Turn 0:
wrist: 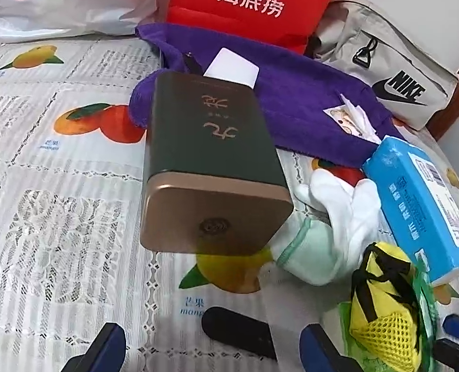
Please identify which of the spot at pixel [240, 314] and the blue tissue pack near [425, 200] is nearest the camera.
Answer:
spot at pixel [240, 314]
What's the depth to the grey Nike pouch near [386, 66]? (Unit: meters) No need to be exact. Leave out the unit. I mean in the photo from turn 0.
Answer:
0.45
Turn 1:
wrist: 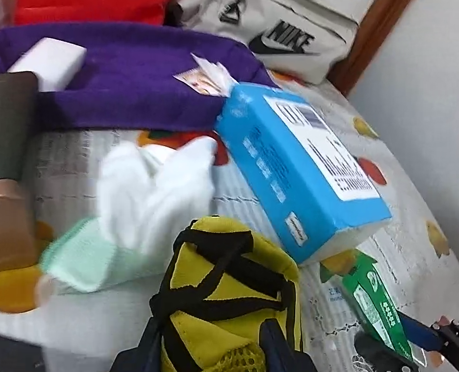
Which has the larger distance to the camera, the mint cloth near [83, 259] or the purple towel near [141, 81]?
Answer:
purple towel
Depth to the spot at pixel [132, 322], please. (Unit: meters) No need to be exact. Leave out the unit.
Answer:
0.14
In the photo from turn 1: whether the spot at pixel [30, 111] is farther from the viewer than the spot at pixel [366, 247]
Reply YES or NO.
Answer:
NO
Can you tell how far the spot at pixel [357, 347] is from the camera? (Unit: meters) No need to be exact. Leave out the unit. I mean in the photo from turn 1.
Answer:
0.18
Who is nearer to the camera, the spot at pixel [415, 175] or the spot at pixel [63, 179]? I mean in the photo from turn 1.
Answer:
spot at pixel [63, 179]
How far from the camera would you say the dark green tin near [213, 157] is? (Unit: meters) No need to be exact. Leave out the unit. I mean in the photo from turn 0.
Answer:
0.16
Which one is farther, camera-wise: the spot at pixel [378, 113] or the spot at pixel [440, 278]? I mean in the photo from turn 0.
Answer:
spot at pixel [378, 113]
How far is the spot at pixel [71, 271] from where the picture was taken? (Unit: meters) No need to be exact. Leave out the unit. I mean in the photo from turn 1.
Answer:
0.12
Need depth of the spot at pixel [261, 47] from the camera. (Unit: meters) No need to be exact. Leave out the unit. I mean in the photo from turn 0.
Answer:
0.40
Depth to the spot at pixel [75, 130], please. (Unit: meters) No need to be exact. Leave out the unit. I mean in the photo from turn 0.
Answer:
0.22
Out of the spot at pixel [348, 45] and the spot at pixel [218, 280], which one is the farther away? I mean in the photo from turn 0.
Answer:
spot at pixel [348, 45]
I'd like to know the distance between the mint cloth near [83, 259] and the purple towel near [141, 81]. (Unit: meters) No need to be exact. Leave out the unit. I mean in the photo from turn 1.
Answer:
0.24
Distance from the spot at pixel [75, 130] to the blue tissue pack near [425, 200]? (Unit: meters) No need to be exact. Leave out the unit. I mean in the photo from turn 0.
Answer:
0.32
